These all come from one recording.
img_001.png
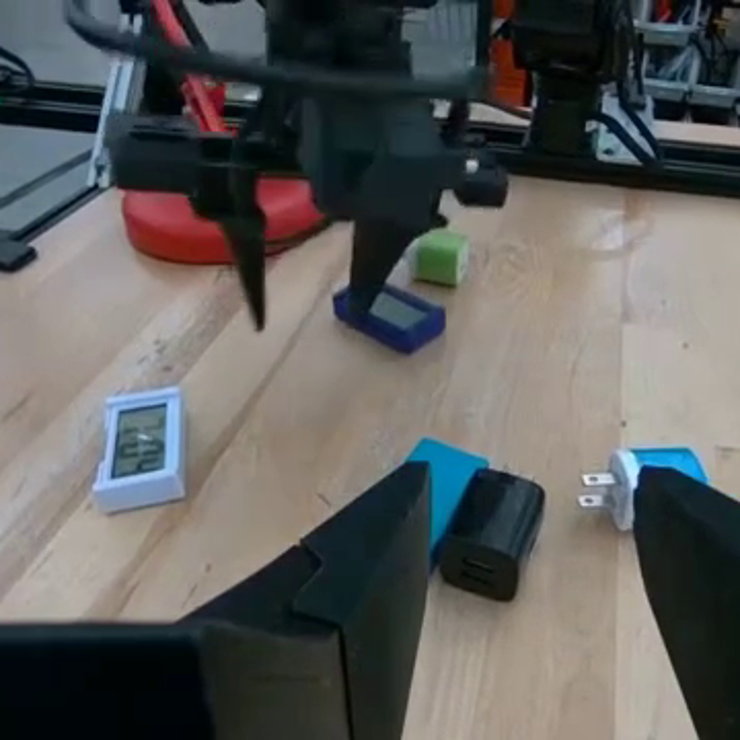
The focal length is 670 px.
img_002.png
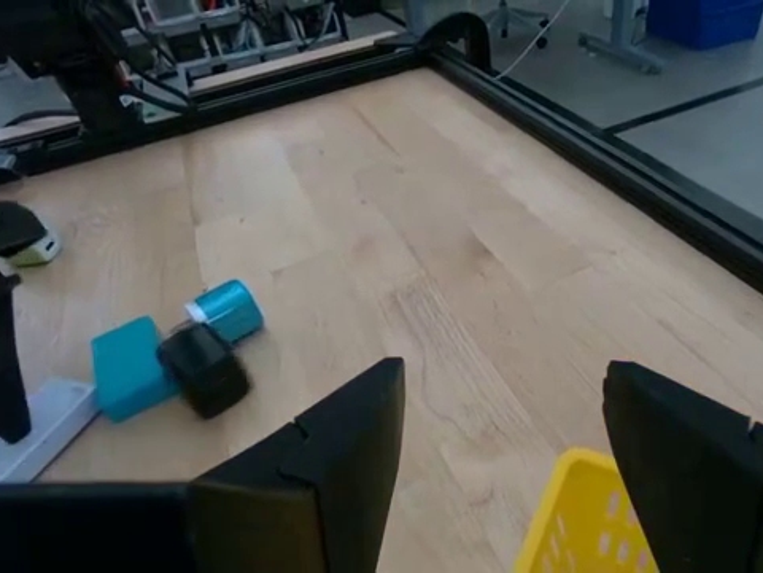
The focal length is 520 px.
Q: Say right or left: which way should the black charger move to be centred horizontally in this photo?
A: right
